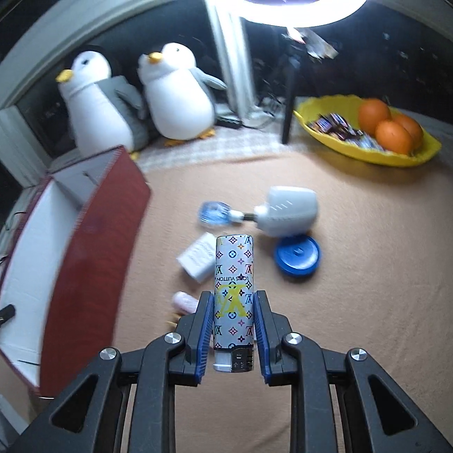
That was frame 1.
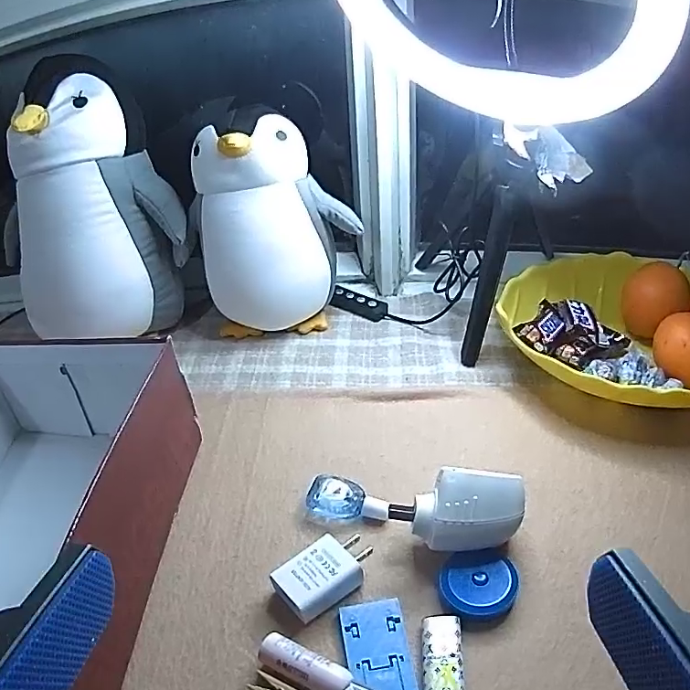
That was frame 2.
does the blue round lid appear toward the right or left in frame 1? right
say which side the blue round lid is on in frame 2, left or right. right
